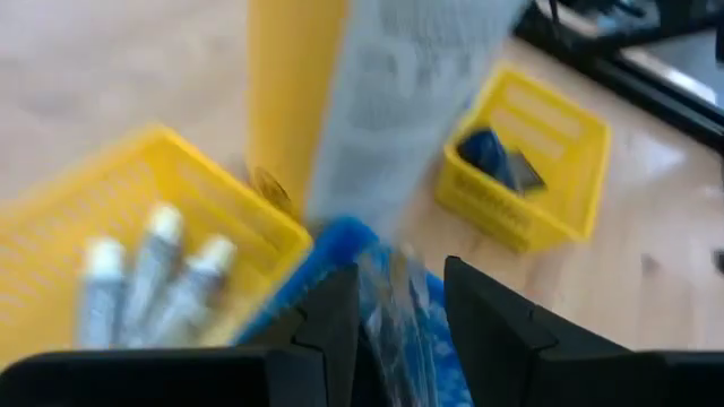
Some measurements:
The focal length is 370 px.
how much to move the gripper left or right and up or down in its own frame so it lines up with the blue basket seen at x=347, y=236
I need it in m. Left 0.020 metres, then down 0.028 metres.
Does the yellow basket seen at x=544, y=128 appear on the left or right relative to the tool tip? Right.
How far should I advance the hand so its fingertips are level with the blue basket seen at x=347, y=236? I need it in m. Around 0.086 metres.
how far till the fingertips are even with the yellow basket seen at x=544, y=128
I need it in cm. Around 25.4 centimetres.
